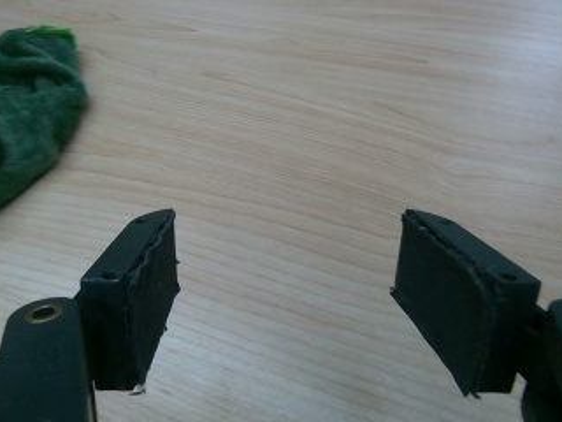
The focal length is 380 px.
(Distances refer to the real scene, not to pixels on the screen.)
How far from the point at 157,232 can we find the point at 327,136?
0.151 meters

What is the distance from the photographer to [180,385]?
134 millimetres

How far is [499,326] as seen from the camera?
0.070 m

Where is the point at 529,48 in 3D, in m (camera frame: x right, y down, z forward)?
(0.172, -0.113, 0.277)

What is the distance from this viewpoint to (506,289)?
2.69 inches

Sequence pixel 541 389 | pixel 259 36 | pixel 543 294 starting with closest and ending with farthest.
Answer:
pixel 541 389 < pixel 543 294 < pixel 259 36

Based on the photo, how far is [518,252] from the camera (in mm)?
171

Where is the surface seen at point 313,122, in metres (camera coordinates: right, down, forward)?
(0.019, -0.052, 0.226)

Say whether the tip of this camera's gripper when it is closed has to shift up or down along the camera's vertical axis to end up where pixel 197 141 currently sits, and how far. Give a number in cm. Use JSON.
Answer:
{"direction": "up", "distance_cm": 4.6}

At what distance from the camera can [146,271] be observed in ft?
0.246

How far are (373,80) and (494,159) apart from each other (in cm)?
9.0

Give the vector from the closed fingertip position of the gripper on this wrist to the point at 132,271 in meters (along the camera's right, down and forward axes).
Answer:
(-0.029, 0.005, -0.043)

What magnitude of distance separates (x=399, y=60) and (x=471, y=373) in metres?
0.239

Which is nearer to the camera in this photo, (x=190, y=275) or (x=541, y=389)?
(x=541, y=389)

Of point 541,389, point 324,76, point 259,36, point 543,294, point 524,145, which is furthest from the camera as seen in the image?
point 259,36

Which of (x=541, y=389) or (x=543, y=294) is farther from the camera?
(x=543, y=294)

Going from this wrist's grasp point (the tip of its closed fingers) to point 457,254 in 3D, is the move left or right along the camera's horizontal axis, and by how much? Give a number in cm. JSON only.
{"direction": "right", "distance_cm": 3.5}

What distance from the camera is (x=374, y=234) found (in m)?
0.176

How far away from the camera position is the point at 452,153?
209 mm

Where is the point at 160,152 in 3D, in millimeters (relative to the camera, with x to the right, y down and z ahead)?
(-67, -33, 209)

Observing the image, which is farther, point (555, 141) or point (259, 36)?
point (259, 36)

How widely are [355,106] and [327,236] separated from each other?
0.099 meters

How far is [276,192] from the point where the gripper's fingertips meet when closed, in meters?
0.080

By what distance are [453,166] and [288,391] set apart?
0.461 feet

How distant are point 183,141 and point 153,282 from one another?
149mm

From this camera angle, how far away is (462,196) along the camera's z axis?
19.1 centimetres

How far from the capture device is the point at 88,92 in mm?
246
